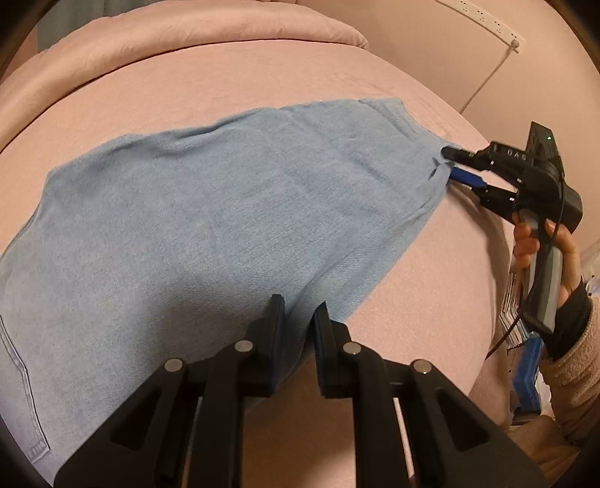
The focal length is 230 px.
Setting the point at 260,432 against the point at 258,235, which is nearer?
the point at 260,432

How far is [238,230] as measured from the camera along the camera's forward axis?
145 millimetres

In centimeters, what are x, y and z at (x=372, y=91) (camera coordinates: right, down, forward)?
(12.6, -26.1, 31.3)

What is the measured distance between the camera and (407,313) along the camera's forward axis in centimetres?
15.4

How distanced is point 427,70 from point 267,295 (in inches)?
45.89

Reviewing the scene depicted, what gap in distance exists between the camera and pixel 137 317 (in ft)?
0.37

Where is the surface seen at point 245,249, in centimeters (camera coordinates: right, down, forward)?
(-3.3, 0.2, 14.2)

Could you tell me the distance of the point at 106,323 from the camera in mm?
101

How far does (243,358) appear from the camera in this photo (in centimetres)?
7.0

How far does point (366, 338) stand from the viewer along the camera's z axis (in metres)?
0.14

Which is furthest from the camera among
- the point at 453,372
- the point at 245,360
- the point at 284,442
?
the point at 453,372

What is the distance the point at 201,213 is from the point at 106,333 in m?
0.10

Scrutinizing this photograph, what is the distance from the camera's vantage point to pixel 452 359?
141 millimetres

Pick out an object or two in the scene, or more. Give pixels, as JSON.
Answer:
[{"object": "bed", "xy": [224, 86]}]

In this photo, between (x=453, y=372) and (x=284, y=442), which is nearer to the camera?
(x=284, y=442)

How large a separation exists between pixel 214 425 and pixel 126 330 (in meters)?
0.11

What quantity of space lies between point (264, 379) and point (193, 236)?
10.3 centimetres

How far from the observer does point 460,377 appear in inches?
5.30
